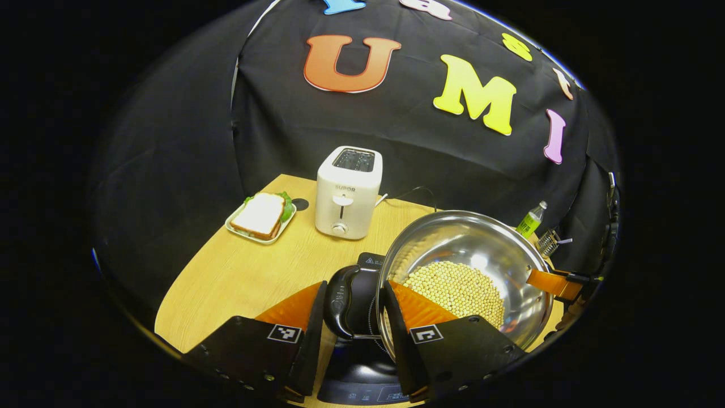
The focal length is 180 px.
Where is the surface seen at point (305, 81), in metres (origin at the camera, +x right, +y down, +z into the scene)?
(-0.180, -0.449, 0.420)

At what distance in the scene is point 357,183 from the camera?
29.2 cm

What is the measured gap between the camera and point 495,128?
1.494 feet

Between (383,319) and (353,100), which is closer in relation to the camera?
(383,319)

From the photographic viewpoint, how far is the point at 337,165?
321mm

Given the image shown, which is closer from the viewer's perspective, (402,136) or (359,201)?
(359,201)

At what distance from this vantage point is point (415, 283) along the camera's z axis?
0.628 feet

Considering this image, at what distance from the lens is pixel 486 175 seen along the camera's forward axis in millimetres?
552

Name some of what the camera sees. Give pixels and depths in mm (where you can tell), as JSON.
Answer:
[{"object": "small tray", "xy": [269, 242], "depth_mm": 295}, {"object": "wooden desk", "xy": [243, 277], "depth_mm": 229}, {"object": "pot", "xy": [467, 272], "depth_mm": 210}, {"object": "black induction cooktop", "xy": [362, 368]}, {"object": "white toaster", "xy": [347, 193], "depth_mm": 300}]

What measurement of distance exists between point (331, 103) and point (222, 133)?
0.421m

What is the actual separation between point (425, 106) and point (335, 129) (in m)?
0.298

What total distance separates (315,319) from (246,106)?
72.4 cm

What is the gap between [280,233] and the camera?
0.313 metres

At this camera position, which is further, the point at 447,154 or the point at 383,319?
the point at 447,154

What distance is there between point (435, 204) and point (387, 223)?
29.7 cm

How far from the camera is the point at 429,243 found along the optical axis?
8.35 inches

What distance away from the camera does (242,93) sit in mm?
418

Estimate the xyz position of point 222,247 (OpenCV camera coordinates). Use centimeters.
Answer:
(-26.7, 8.6, 26.3)
